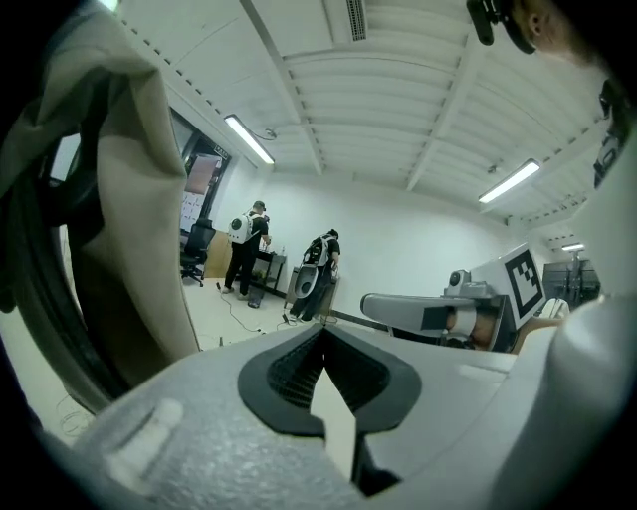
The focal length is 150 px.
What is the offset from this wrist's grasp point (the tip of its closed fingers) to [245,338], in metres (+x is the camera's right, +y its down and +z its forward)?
(-0.777, 0.823, 1.194)

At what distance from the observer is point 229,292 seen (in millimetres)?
2252

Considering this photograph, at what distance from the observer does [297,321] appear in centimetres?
203.2

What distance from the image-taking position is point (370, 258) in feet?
8.497

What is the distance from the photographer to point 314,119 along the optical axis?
5.645 ft

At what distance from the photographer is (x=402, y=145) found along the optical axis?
1756mm

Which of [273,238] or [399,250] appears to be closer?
[399,250]

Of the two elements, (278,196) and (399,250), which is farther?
(278,196)

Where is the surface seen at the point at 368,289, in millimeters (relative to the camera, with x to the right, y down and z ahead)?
(842, 665, 2548)

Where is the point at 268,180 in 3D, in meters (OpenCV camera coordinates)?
(-1.250, -1.680, 3.238)

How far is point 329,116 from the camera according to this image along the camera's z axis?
161.3 cm

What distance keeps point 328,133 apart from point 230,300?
2.967m

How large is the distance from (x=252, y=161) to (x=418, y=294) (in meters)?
4.312

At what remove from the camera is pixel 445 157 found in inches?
62.71

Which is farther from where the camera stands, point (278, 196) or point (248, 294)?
point (278, 196)

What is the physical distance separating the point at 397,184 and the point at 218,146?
3523 mm

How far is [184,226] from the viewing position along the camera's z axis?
2.454 meters

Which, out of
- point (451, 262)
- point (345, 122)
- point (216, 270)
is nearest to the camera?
point (345, 122)

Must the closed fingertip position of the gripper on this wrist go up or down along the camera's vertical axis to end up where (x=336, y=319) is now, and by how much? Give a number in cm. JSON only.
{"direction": "down", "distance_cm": 114.3}

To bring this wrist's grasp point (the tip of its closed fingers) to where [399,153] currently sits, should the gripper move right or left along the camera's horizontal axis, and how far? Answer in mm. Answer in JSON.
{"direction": "right", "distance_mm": 1210}

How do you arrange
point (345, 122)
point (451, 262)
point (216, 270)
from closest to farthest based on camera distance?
1. point (345, 122)
2. point (451, 262)
3. point (216, 270)

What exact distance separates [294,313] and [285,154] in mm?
3004

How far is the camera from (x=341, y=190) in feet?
9.297

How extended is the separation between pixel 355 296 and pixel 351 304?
0.538 feet

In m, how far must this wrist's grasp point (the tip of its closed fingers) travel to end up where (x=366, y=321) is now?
2.785

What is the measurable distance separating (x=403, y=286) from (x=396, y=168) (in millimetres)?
2090

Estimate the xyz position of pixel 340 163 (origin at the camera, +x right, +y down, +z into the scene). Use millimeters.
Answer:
(384, -1728, 2681)
